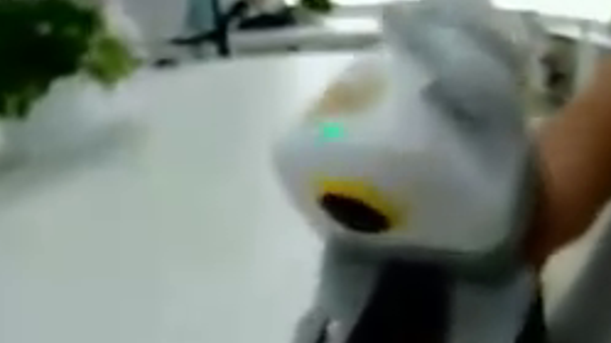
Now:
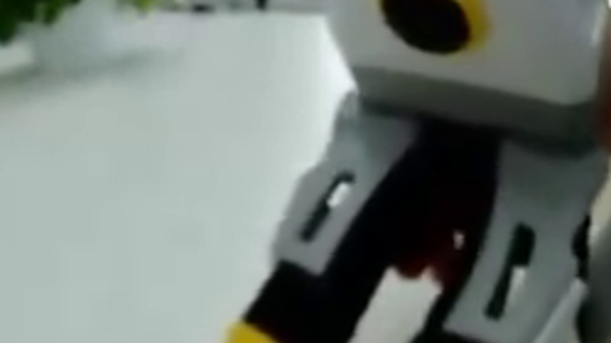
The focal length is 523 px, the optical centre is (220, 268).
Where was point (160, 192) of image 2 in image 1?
[152, 300]
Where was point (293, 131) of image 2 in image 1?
[267, 211]
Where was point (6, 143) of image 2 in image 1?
out of view
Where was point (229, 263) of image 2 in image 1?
out of view
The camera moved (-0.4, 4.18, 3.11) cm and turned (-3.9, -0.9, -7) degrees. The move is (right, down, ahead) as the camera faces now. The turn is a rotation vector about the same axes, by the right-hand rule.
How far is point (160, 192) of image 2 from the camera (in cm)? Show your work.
Same point in image 1: (152, 300)
Lens distortion: small
Without the rotation = (152, 300) rotated by (3.9, 0.9, 7) degrees = (159, 256)
Shift in y = 256 - 192 = 64 px
Pixels from centre = 256 - 268 = -12 px
Depth = (focal length * move down - pixels from centre * move ahead) / shift = (523 * 4.18 - (-12) * 3.11) / 64 = (2186.14 - (-37.32)) / 64 = 2223.46 / 64 = 34.7 cm
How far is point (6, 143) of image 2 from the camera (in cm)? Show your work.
Same point in image 1: out of view, so can't triangulate
Depth by eye: about 45.5 cm
